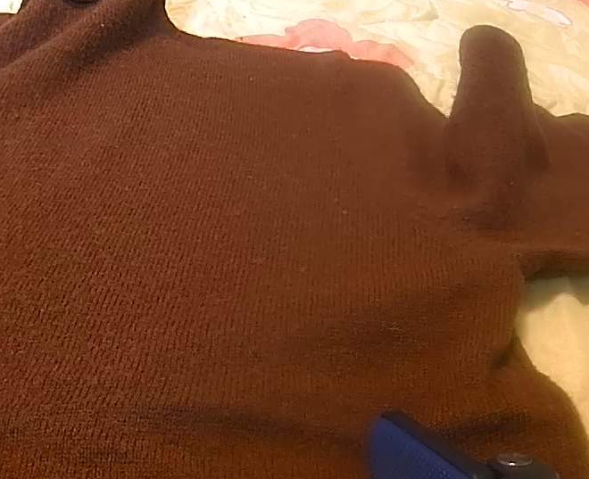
Please report the distance between the lens and pixel (x=513, y=234). (in millimeters) Tell me briefly.
Close to 216 millimetres.
What's the range from the camera to pixel (x=63, y=227) in millimeters? Tell me briefly.
About 189 millimetres.
Distance between pixel (x=267, y=2) and pixel (x=63, y=227) please
(in millimeters) Tell me briefly.
It comes to 277 millimetres.
What's the z-distance of pixel (x=501, y=468) from the camera in millimeters? Tell me briefly.
Its depth is about 91 millimetres.
which one is more distant pixel (x=267, y=2) or pixel (x=407, y=275)
Tell me briefly.
I'd go with pixel (x=267, y=2).
When you look at this photo, can you tell me which of the two, pixel (x=406, y=131) or pixel (x=429, y=300), is positioned farther away from the camera that took it? Tell me briefly.
Pixel (x=406, y=131), by depth.
